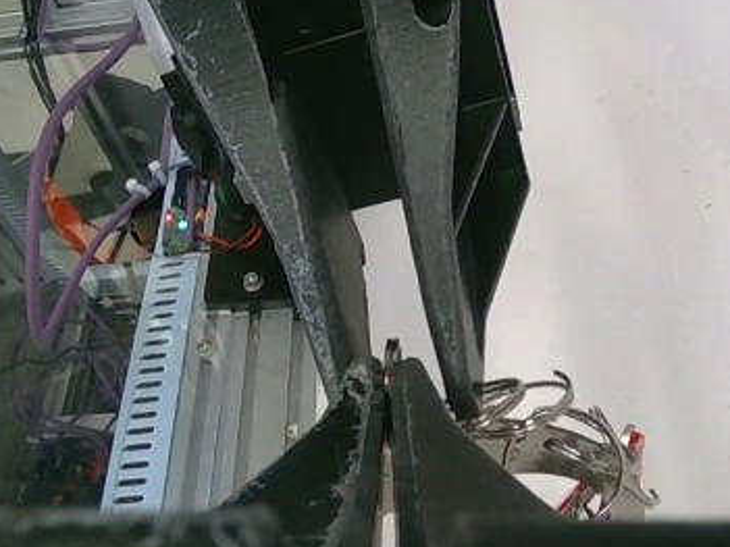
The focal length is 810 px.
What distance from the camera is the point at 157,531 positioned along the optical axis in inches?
1.35

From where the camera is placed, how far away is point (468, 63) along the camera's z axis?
187 millimetres

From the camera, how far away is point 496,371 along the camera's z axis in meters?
0.498

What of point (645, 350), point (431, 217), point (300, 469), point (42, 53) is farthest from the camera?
point (42, 53)

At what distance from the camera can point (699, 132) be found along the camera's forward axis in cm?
59.7

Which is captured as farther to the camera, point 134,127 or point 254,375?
point 134,127

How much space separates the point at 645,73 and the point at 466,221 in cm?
51.5

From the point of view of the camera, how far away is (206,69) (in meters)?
0.167

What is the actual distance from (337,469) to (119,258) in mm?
563

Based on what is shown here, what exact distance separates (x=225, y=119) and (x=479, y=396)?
7.6cm

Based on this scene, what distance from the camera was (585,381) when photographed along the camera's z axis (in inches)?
19.11

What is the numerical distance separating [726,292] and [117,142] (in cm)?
51.3

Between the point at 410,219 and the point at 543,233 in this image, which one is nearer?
the point at 410,219

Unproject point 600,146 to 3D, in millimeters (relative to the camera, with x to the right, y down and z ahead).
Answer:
(177, -95, 601)

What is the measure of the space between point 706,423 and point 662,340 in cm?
6.0

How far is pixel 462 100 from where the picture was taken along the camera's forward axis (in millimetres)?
192

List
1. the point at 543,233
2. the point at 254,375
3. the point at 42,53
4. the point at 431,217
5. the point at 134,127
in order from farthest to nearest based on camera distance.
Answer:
1. the point at 42,53
2. the point at 134,127
3. the point at 543,233
4. the point at 254,375
5. the point at 431,217

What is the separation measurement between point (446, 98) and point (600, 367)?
36.7cm

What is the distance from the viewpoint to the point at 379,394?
0.397ft

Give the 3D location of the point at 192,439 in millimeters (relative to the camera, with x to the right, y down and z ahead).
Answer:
(-106, 102, 501)

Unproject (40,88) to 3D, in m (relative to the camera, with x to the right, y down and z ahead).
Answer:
(-0.321, -0.183, 0.814)

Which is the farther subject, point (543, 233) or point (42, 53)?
point (42, 53)

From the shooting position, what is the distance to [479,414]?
15.9cm
